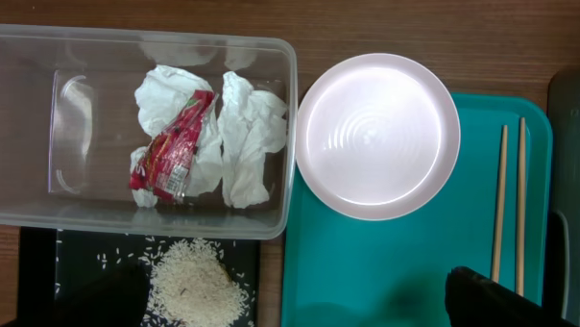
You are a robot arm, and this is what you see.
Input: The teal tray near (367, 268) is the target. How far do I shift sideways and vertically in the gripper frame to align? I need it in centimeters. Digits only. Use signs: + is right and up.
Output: (8.4, -20.5)
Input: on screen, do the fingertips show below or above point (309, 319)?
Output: above
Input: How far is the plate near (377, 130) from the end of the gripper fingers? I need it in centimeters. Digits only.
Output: 30.2
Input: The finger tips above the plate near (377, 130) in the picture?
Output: no
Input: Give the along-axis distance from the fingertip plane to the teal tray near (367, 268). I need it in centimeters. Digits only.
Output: 21.7
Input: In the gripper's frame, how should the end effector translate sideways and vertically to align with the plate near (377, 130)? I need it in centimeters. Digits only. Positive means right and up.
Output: (9.4, -5.1)
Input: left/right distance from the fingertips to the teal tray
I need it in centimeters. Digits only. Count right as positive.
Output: 8.4
